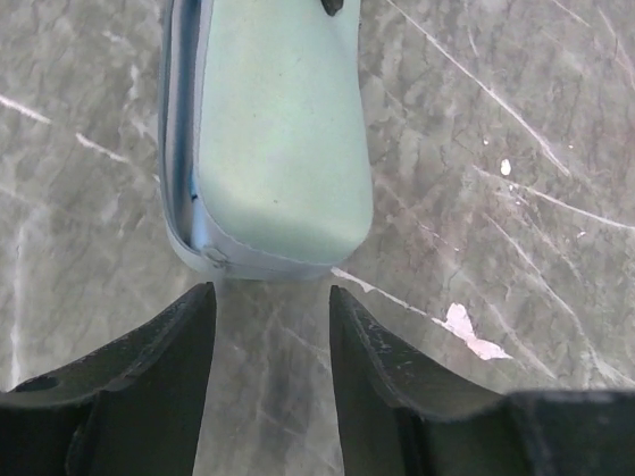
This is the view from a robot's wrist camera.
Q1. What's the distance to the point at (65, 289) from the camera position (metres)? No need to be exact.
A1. approx. 0.19 metres

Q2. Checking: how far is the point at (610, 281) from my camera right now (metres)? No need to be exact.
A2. approx. 0.23 metres

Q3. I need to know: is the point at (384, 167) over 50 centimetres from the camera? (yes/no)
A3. no

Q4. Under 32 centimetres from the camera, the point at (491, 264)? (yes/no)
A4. yes

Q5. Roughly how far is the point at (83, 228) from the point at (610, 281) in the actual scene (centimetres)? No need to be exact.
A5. approx. 24 centimetres

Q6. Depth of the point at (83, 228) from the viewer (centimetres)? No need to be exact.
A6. approx. 20 centimetres

